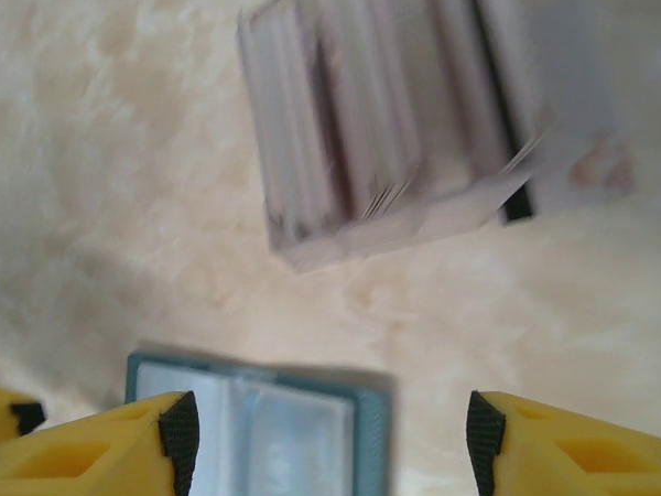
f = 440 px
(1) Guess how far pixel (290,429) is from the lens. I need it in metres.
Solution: Around 0.20m
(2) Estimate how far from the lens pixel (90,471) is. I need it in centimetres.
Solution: Around 6cm
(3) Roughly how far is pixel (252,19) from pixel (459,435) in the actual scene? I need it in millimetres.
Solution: Around 189mm
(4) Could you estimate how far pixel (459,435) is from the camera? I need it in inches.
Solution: Around 7in
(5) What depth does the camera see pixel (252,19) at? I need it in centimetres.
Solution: Around 17cm
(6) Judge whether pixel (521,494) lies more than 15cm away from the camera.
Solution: No
